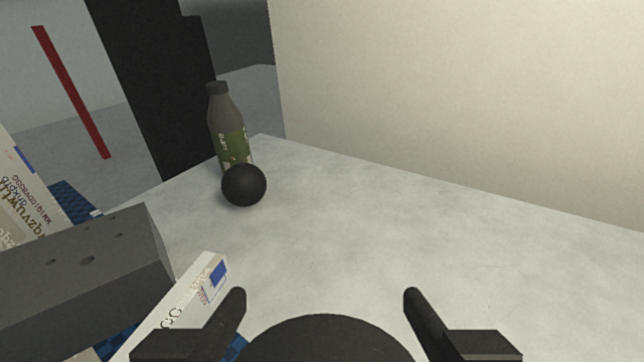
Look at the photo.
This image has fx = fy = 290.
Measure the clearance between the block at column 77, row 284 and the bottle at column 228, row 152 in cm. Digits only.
13
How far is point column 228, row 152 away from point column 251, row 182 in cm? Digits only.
8
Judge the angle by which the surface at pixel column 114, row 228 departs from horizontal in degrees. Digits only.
1
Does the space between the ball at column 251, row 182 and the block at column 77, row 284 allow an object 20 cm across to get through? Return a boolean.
False
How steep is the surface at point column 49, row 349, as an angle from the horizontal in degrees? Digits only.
90
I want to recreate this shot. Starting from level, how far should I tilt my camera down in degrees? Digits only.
33
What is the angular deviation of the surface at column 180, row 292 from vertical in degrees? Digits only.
90
